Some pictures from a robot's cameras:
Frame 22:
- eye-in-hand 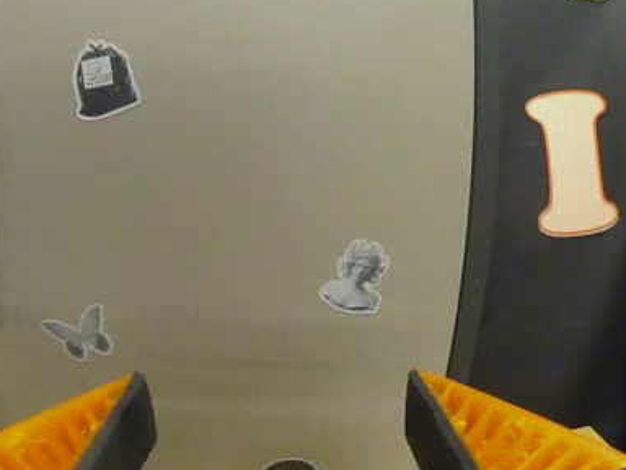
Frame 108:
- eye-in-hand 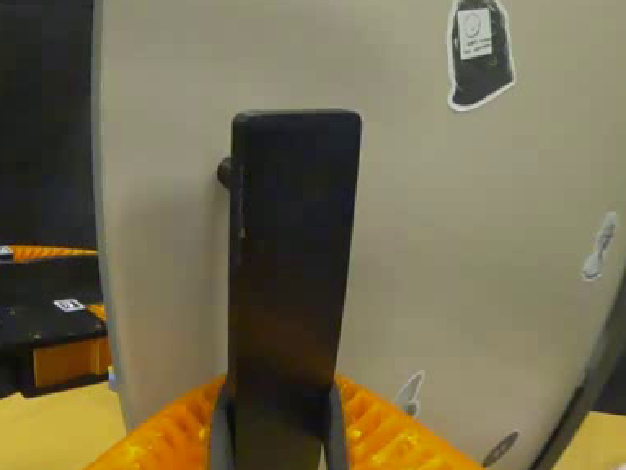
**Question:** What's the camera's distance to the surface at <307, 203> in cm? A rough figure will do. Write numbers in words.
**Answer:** ten centimetres

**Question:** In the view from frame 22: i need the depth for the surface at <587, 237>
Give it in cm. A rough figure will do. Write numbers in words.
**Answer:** ninety-five centimetres

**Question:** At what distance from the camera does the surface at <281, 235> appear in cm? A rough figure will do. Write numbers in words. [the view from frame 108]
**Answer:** ten centimetres

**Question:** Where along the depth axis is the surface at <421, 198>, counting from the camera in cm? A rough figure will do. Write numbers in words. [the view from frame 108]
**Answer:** sixteen centimetres

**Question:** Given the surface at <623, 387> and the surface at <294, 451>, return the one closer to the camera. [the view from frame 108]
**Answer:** the surface at <294, 451>

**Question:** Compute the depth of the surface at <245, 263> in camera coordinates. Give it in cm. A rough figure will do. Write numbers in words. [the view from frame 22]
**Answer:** thirty-one centimetres

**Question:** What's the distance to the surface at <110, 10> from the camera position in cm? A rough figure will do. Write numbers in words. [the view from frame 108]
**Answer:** nine centimetres

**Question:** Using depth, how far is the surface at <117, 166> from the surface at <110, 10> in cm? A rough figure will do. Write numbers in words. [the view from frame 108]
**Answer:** four centimetres

